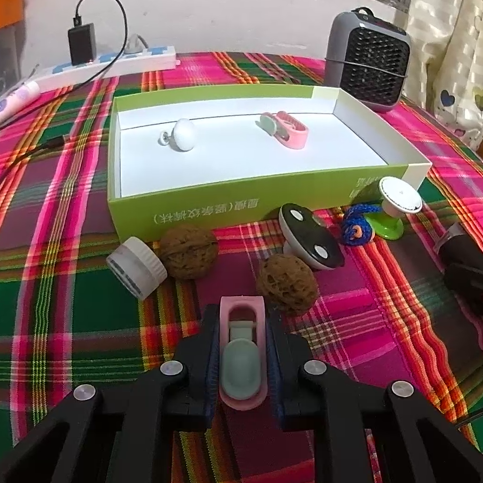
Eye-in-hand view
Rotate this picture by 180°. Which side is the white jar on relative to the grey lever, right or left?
Right
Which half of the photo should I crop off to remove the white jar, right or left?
Left
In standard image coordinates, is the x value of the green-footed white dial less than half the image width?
No
